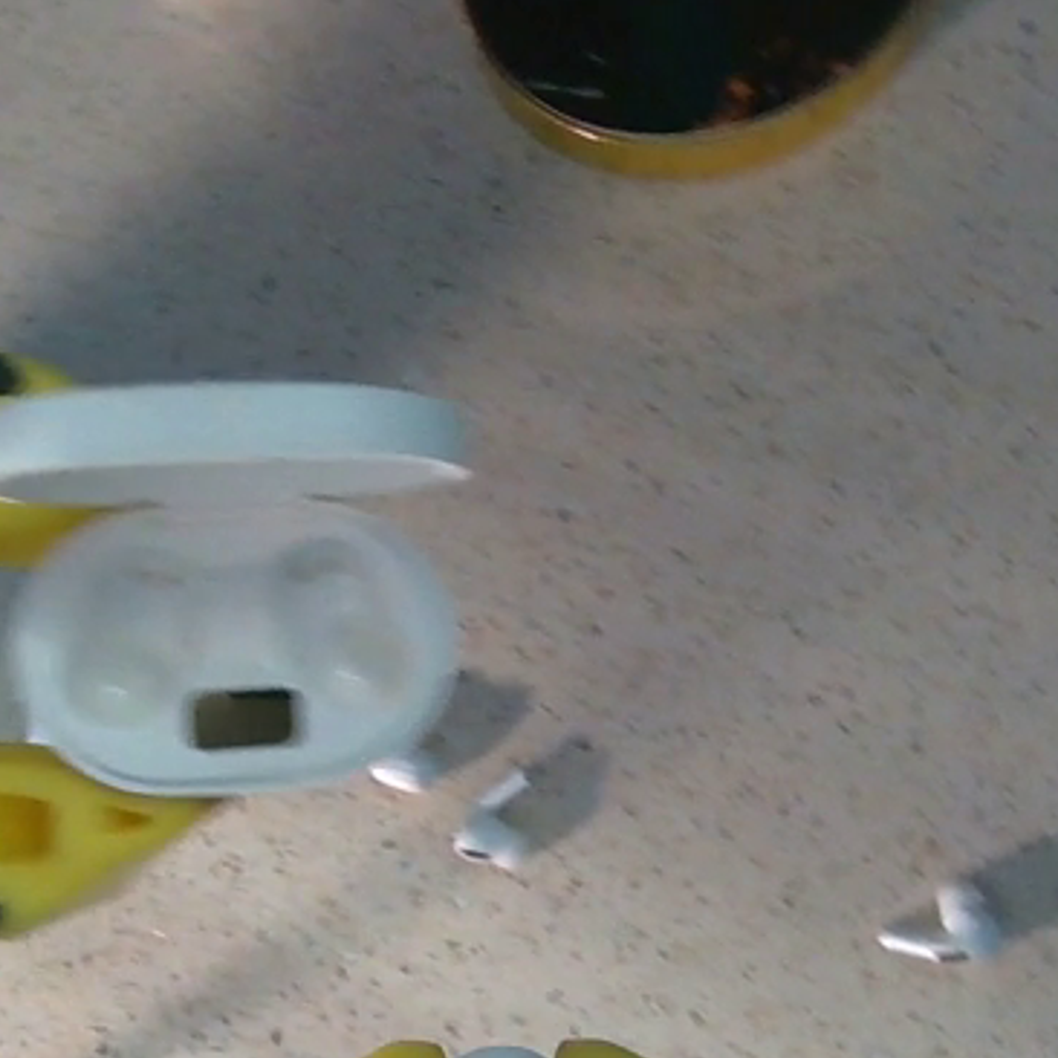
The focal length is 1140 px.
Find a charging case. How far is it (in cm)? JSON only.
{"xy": [235, 634], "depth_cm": 15.4}
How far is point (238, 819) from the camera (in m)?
0.38
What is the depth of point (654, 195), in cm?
36.8
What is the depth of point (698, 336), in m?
0.36
